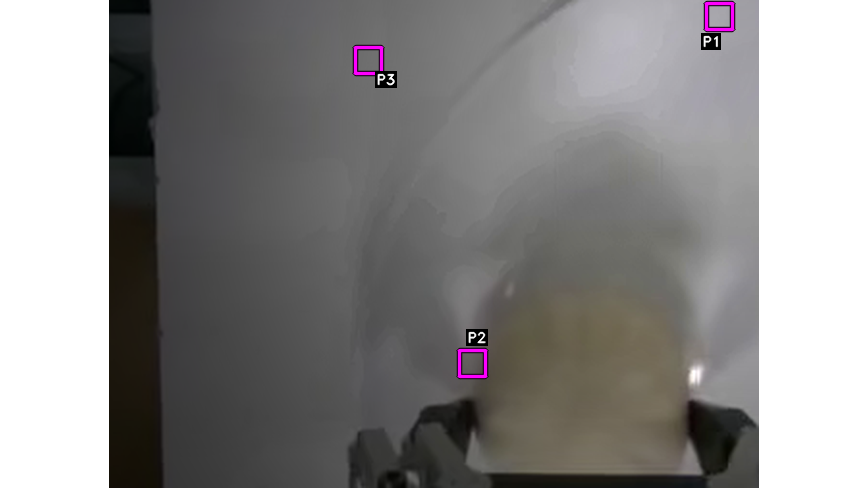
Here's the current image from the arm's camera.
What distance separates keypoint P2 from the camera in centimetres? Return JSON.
{"answer_cm": 23.3}
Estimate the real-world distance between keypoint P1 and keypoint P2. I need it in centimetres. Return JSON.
{"answer_cm": 15.1}
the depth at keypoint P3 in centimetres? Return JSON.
{"answer_cm": 25.4}
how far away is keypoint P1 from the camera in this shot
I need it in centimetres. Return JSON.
{"answer_cm": 20.7}
